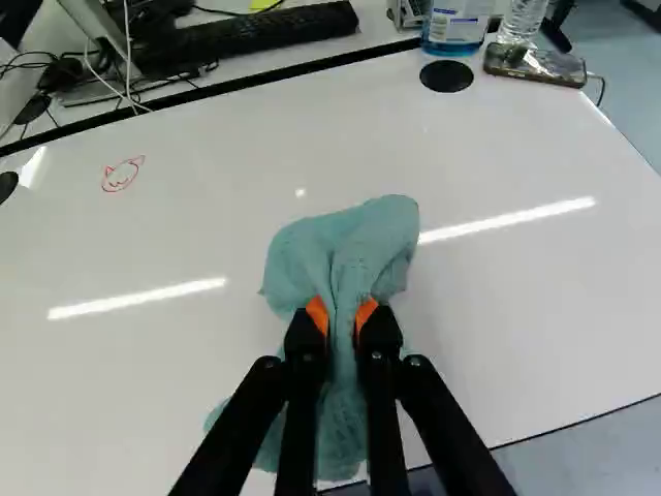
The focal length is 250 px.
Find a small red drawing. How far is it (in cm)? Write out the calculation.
Location: (122, 176)
Opposite edges: (101, 182), (139, 169)
Apparent size = sqrt((139 - 101)^2 + (182 - 169)^2) = 40 px
Actual size ≈ 6.5 cm
Depth = focal length * actual size / apparent size = 250 * 6.5 / 40 = 40.6 cm
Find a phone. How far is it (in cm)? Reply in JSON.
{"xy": [535, 65], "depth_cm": 39.9}
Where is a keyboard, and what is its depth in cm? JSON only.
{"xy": [248, 39], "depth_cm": 47.3}
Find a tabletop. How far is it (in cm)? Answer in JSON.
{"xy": [207, 237], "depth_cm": 33.3}
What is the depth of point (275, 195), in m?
0.352
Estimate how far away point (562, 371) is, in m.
0.235
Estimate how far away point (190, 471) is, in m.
0.080
